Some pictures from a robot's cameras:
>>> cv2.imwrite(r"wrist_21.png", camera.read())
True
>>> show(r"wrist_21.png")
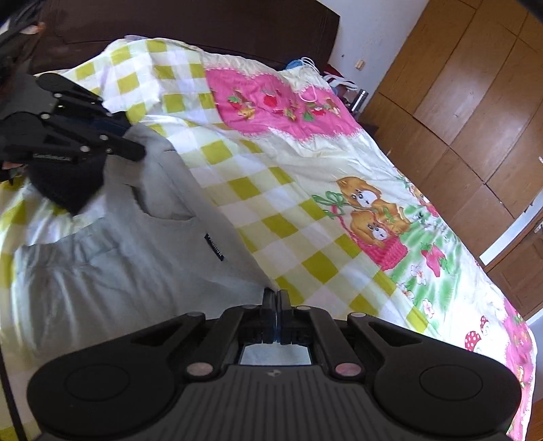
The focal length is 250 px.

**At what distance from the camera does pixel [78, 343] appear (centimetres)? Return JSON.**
{"estimate_cm": 20.4}

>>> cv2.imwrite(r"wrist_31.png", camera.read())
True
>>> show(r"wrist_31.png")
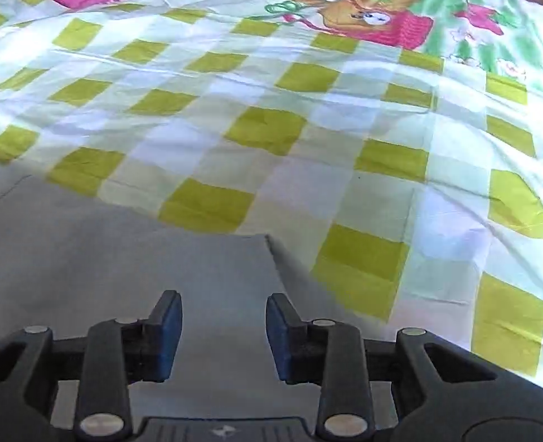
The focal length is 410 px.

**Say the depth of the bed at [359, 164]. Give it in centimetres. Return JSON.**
{"estimate_cm": 31.7}

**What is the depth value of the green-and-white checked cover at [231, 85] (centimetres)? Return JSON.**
{"estimate_cm": 40.6}

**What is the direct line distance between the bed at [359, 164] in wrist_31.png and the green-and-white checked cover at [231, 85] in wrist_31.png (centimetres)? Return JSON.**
{"estimate_cm": 16.8}

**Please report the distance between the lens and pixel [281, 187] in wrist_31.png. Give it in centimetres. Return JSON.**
{"estimate_cm": 29.5}

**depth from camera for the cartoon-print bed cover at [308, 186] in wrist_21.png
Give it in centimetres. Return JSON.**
{"estimate_cm": 61.4}

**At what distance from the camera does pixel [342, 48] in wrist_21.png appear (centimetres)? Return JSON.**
{"estimate_cm": 131.2}

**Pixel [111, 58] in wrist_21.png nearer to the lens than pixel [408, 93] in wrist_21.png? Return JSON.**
{"estimate": true}

